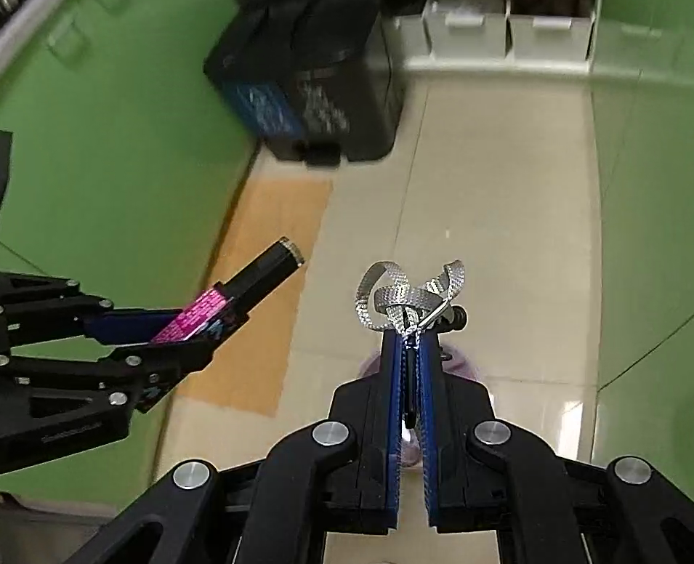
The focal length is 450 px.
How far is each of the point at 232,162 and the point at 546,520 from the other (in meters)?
1.207

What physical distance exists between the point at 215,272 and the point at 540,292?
2.627ft

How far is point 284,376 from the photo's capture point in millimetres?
975

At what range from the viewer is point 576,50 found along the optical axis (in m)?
0.904

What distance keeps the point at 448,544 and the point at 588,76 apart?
45.31 inches

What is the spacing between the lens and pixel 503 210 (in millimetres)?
960

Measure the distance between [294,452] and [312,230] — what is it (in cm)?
104.2

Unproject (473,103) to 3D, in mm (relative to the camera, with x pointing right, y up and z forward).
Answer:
(337, 484, 1108)

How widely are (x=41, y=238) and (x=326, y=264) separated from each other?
64.0cm

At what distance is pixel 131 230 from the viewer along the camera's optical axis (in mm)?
854

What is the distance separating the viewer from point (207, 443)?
0.971m

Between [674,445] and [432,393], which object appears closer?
[432,393]

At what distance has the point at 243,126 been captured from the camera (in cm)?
117.0

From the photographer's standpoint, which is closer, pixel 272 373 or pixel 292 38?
pixel 292 38

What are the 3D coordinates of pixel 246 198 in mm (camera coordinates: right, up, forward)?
(-285, 229, 1217)

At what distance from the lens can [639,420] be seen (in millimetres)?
439

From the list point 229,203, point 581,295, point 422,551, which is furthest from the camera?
point 229,203

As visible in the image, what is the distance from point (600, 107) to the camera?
84.9cm

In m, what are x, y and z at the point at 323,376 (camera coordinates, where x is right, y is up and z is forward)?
(-0.053, -0.204, 0.948)

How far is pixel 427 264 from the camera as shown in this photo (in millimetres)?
970

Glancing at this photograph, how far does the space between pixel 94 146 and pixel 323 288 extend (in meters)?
0.590

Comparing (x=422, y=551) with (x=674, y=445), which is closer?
(x=674, y=445)

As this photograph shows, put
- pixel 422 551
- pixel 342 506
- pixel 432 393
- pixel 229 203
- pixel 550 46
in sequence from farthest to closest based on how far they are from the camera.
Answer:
pixel 229 203, pixel 550 46, pixel 422 551, pixel 432 393, pixel 342 506
